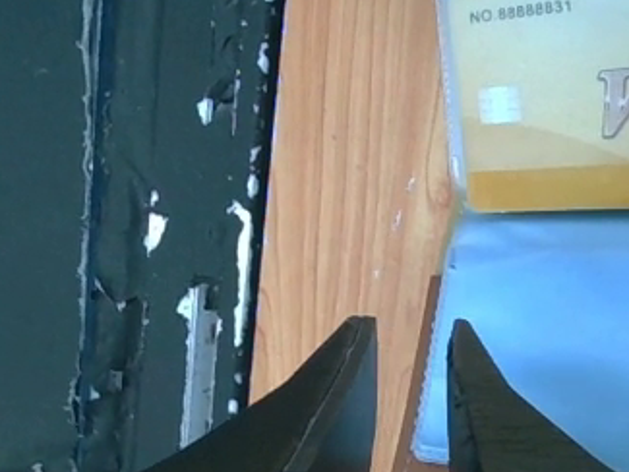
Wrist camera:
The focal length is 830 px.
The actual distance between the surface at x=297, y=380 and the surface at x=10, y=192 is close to 22 centimeters.
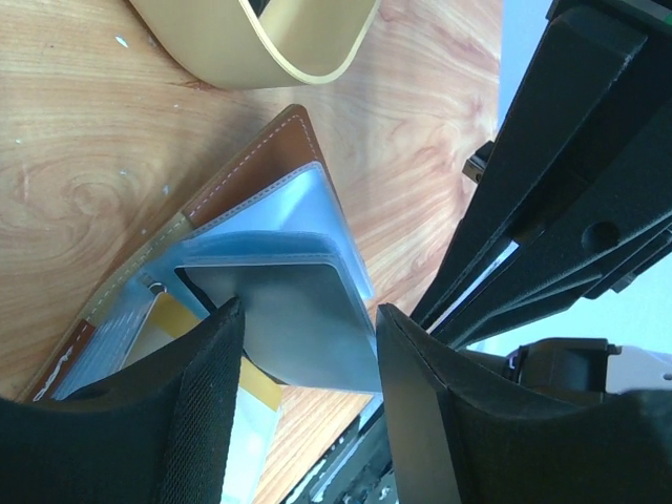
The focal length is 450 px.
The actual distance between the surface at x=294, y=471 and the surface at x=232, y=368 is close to 15 centimeters.
